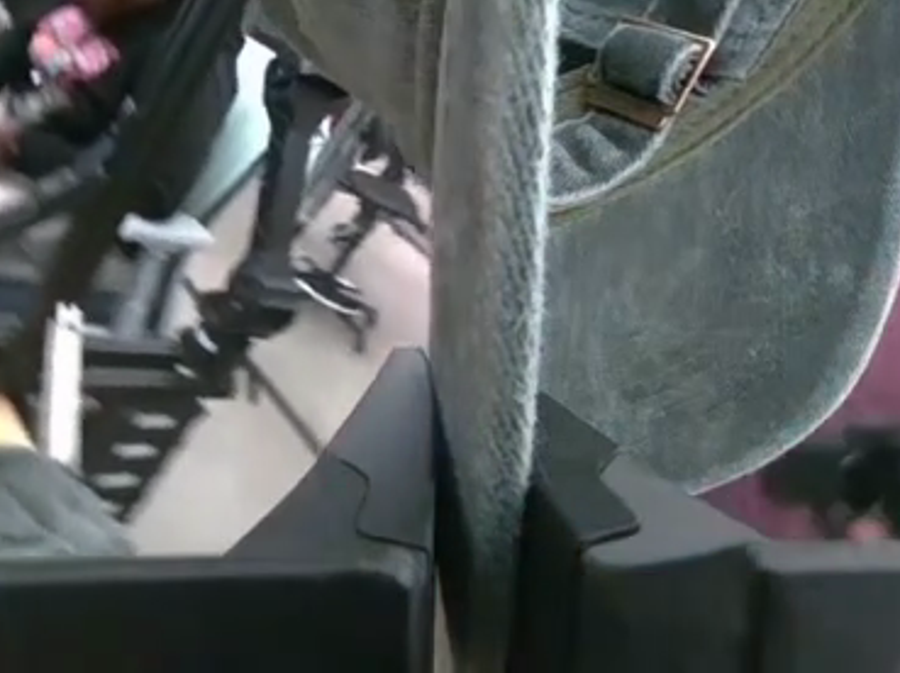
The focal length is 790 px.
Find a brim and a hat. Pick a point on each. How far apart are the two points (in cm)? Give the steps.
Brim: at (750, 242), depth ≈ 16.1 cm
Hat: at (674, 237), depth ≈ 16.0 cm
Difference in the image plane ≈ 1.6 cm
Depth difference = 16.1 − 16.0 = 0.1 cm
Distance = √(difference in the image plane² + depth difference²) = √(1.6² + 0.1²) = 1.6 cm
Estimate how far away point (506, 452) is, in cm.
7.4
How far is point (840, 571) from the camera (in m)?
0.04
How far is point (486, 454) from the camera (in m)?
0.08
